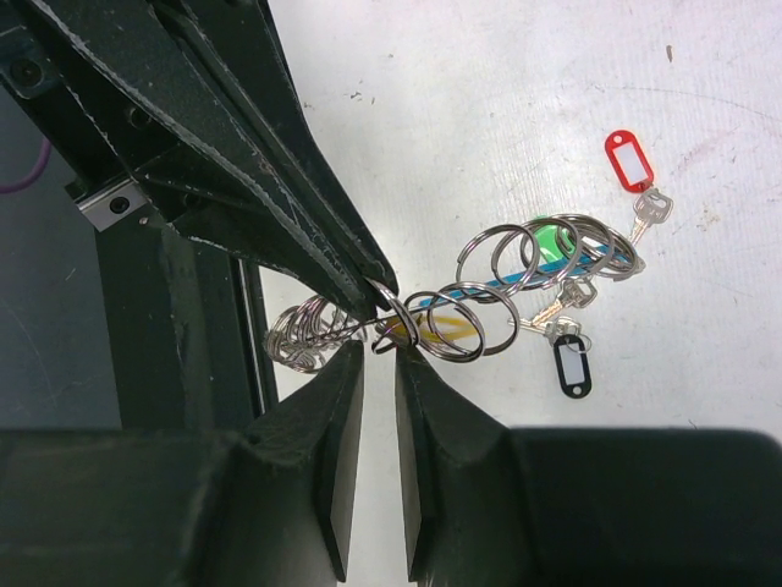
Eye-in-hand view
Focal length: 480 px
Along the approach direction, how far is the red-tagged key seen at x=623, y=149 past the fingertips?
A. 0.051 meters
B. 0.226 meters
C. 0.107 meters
B
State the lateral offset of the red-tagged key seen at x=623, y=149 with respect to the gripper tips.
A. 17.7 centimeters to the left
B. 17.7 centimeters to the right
B
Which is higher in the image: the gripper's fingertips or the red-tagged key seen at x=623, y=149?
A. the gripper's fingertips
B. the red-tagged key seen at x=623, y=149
B
